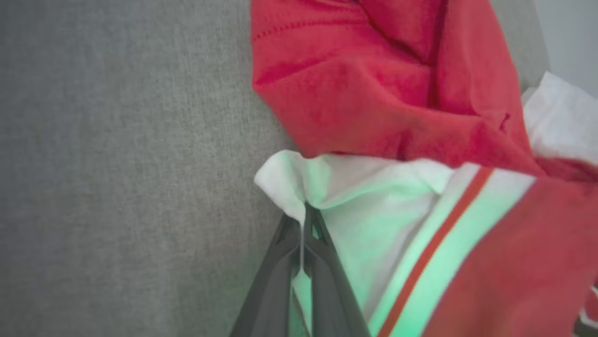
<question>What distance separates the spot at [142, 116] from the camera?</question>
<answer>roughly 9.1 cm</answer>
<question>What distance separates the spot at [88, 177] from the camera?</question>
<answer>roughly 8.6 cm</answer>
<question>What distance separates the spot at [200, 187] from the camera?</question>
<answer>roughly 9.5 cm</answer>
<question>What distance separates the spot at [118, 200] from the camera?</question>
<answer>roughly 8.8 cm</answer>
